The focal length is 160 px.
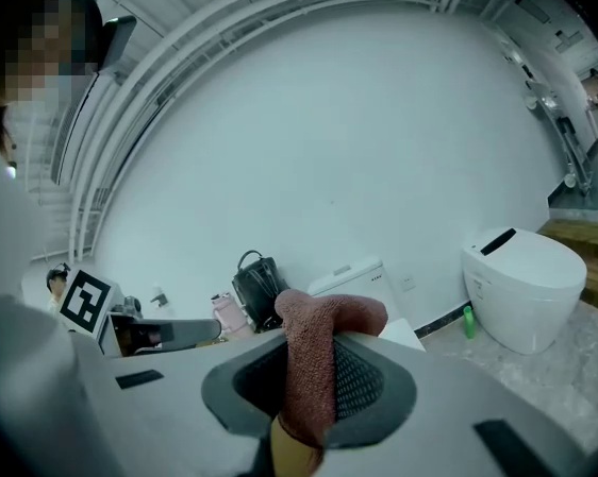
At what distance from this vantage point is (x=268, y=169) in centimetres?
89.8

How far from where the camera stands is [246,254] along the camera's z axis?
0.77 meters

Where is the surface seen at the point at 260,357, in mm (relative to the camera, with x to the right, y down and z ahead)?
(-19, 56, 65)

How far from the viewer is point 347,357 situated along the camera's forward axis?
7.1cm

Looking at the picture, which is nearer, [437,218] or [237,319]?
[237,319]

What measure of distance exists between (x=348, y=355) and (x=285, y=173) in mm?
920

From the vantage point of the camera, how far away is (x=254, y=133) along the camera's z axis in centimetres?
89.8

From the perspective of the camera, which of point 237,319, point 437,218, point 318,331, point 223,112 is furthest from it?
point 223,112

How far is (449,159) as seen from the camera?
0.64m

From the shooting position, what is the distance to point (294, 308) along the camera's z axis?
9.8 cm

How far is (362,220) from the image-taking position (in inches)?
31.64

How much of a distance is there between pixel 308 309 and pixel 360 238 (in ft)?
2.59

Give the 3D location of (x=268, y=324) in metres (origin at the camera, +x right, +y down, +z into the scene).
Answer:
(-0.144, 0.394, 0.681)

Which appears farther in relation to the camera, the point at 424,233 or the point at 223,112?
the point at 223,112

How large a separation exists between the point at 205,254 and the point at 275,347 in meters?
1.18

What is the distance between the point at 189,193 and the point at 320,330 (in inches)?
51.91

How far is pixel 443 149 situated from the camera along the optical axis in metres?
0.65
